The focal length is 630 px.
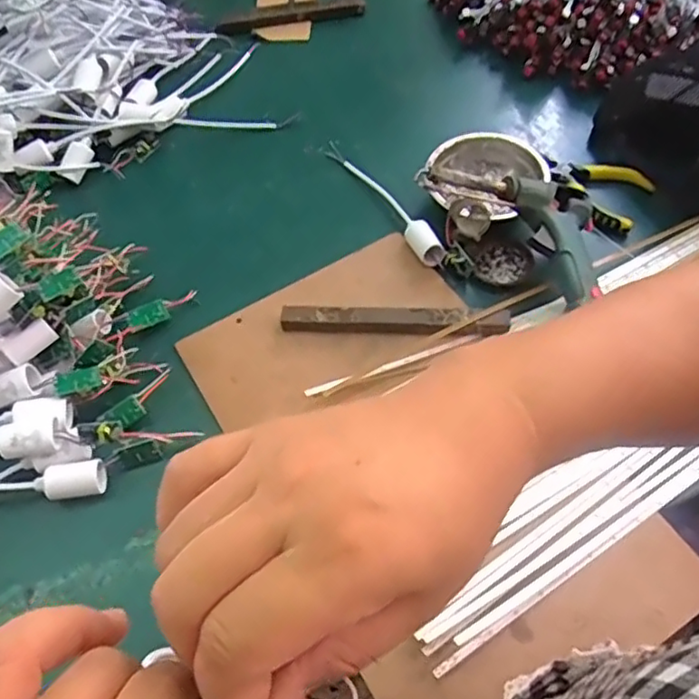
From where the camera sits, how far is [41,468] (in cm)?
53.3

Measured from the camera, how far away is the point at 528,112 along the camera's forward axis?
29.82 inches

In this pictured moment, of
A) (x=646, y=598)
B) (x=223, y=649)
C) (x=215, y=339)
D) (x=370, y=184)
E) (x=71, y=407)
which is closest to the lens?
(x=223, y=649)

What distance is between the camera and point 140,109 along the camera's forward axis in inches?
28.92

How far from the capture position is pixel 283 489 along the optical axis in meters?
0.175

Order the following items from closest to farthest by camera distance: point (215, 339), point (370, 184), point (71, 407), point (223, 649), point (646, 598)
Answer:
1. point (223, 649)
2. point (646, 598)
3. point (71, 407)
4. point (215, 339)
5. point (370, 184)

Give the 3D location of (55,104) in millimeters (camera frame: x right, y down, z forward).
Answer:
(-329, -274, 705)

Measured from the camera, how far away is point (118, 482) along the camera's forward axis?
1.825 ft

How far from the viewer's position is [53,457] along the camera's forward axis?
53.3 cm

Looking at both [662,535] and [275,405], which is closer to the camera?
[662,535]

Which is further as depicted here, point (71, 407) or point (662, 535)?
point (71, 407)

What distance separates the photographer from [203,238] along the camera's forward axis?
70.2 centimetres

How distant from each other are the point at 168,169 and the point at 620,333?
2.151 ft

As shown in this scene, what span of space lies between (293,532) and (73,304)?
49.4 cm

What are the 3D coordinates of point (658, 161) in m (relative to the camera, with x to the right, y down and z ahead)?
(0.328, -0.199, 0.668)

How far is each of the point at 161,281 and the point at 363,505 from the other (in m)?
0.543

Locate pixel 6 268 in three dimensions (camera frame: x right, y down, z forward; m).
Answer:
(-0.305, -0.072, 0.560)

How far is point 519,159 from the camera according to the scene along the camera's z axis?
683 mm

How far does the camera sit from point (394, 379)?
57.5 centimetres

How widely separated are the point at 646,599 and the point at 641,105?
0.501 m

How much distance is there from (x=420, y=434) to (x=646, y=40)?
0.720 meters

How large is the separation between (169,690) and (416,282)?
51.4cm

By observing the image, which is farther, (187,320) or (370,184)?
(370,184)
